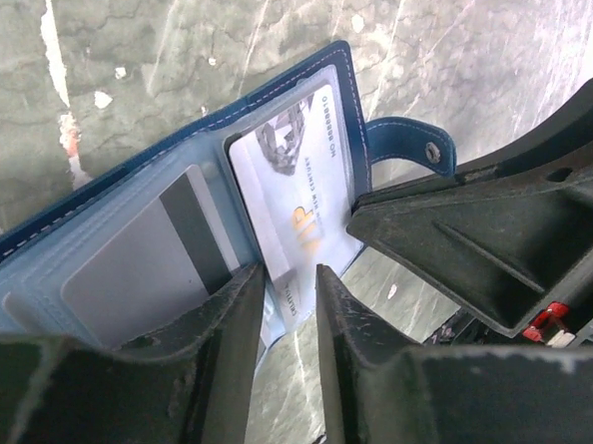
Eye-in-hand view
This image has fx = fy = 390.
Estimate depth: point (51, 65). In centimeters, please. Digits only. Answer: 9.2
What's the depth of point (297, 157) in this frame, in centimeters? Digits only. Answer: 14.3
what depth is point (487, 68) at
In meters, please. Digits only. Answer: 0.275
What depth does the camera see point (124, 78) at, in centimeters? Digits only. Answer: 10.4
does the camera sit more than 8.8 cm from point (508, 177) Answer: yes
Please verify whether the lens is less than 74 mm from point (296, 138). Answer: no
